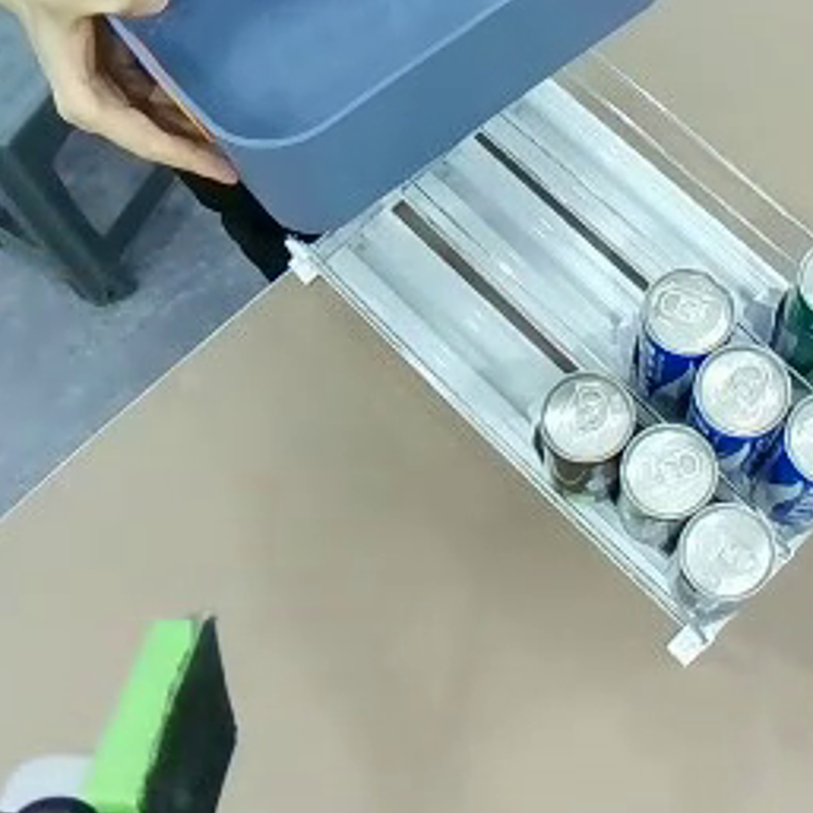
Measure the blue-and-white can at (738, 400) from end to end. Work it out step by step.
Real span ~ 5.8 cm
Endpoints: (716, 446), (764, 350)
Span in pixels = sqrt((764 - 716)**2 + (446 - 350)**2) = 107 px
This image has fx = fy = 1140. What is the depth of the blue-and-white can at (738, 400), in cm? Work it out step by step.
Distance = focal length * real span / span in pixels = 1140 * 5.8 / 107 = 61.8 cm
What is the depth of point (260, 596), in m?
0.704
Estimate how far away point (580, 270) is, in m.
0.770
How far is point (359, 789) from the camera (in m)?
0.656
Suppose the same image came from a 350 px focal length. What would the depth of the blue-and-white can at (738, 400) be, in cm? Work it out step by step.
Distance = focal length * real span / span in pixels = 350 * 5.8 / 107 = 19.0 cm
